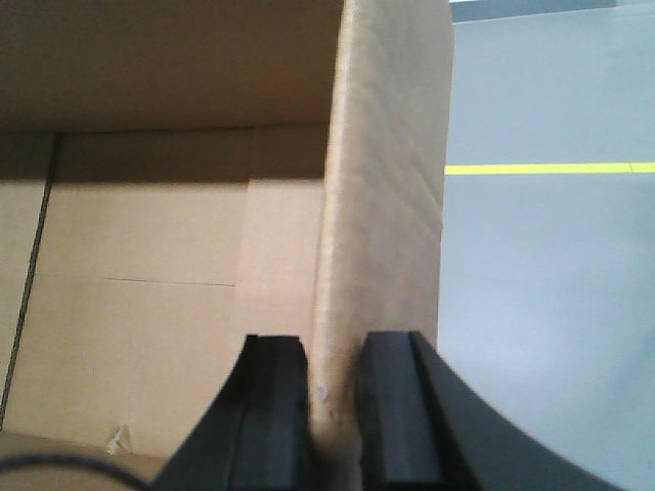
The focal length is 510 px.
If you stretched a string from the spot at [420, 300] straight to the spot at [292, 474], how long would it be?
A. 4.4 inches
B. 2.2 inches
A. 4.4 inches
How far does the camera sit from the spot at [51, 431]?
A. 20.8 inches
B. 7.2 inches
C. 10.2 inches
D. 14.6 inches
D. 14.6 inches
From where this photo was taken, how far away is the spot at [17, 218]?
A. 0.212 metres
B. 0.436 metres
B. 0.436 metres
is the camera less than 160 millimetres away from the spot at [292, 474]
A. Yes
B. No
A. Yes
